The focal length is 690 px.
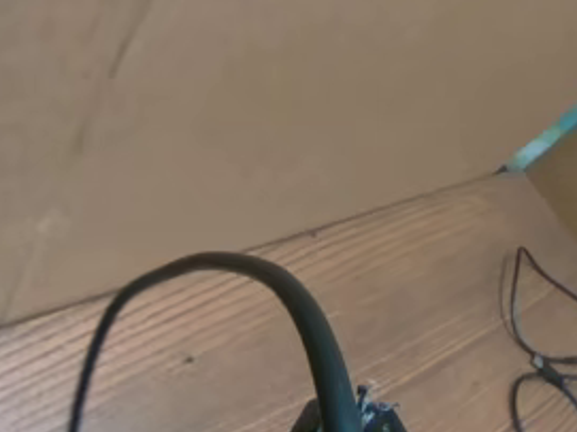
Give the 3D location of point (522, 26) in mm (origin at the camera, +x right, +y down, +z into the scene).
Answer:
(186, -151, 530)

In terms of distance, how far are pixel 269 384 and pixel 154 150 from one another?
24.1cm

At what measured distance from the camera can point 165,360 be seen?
1.727 ft

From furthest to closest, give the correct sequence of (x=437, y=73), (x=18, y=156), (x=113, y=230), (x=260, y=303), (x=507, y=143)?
(x=507, y=143), (x=260, y=303), (x=437, y=73), (x=113, y=230), (x=18, y=156)

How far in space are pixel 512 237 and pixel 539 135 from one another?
13.8 centimetres

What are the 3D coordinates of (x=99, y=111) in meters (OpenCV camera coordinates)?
(-0.091, -0.051, 0.345)

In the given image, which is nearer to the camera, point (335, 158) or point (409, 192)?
point (335, 158)

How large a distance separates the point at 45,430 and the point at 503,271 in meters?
0.54

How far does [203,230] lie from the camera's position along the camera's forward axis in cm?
53.9

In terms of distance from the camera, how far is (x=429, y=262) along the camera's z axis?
0.74m

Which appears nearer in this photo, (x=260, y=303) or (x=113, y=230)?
(x=113, y=230)

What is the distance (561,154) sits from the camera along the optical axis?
930 mm

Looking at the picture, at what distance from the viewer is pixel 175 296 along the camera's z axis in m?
0.56

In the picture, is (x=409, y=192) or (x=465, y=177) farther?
(x=465, y=177)

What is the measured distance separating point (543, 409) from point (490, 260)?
18.3 cm

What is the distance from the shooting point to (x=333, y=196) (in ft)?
2.10

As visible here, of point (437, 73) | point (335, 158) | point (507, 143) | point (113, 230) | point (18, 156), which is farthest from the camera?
point (507, 143)

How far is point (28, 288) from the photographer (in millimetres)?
462

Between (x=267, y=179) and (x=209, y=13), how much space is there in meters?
0.21

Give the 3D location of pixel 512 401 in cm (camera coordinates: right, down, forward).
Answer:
(22.5, 18.6, 68.3)

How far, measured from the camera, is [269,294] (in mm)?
611

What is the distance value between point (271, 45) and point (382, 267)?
37.5 cm

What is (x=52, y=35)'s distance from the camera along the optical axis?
284mm
